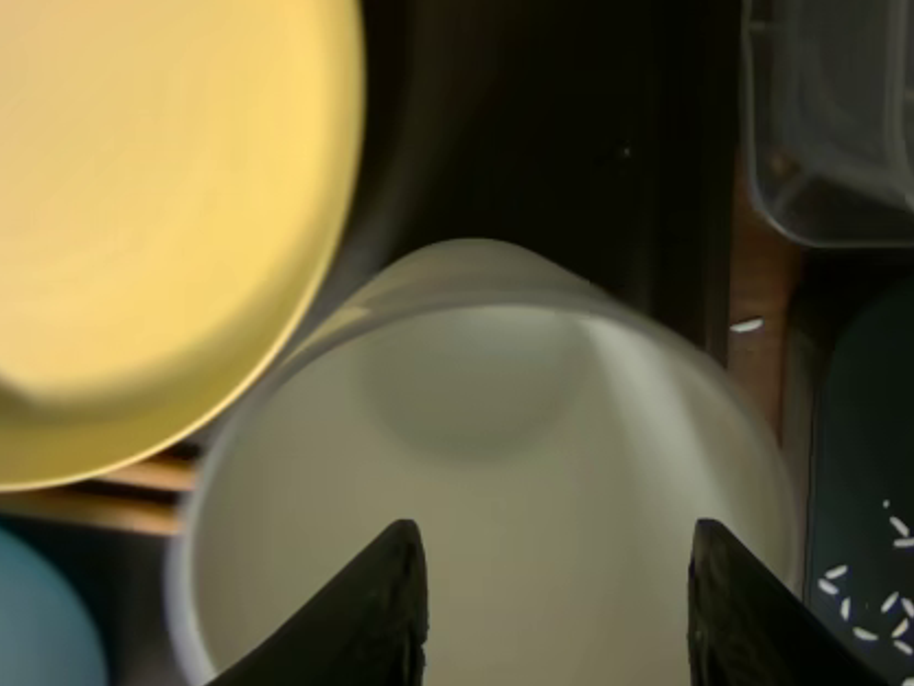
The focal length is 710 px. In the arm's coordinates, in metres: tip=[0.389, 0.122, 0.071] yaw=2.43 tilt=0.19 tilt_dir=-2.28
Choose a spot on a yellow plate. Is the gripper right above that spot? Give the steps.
Yellow plate: pixel (108, 73)
Spot straight below the gripper: (550, 396)
Offset right in the picture ≈ -0.095 m
Offset up in the picture ≈ 0.072 m
Picture right, in the arm's axes = (cos(yaw), sin(yaw)) = (cos(2.43), sin(2.43)) = (-0.757, 0.653)
Picture up, in the arm's axes = (-sin(yaw), cos(yaw)) = (-0.653, -0.757)
Move = offset right × picture right + offset up × picture up = -0.095 × (-0.757, 0.653) + 0.072 × (-0.653, -0.757) = (0.025, -0.117) m
Goal = tip + move = (0.389, 0.122) + (0.025, -0.117) = (0.414, 0.005) m
Length of the move = √(0.025² + (-0.117)²) = 0.120 m
Lined up (within 0.02 m)? 0.120 ≥ 0.02, so no
